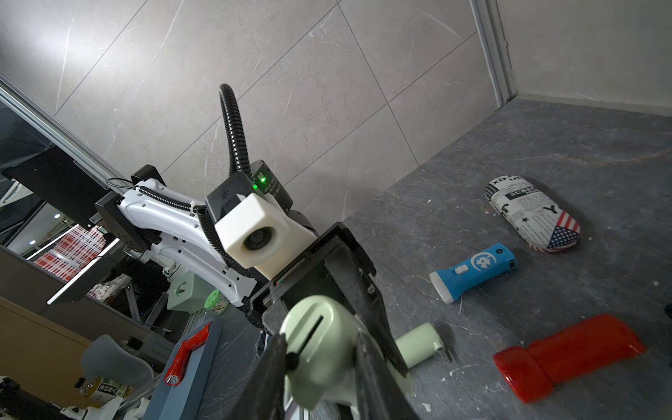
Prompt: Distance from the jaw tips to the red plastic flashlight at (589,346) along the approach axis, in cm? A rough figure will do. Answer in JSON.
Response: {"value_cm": 9}

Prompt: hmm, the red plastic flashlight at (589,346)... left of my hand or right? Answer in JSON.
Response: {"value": "right"}

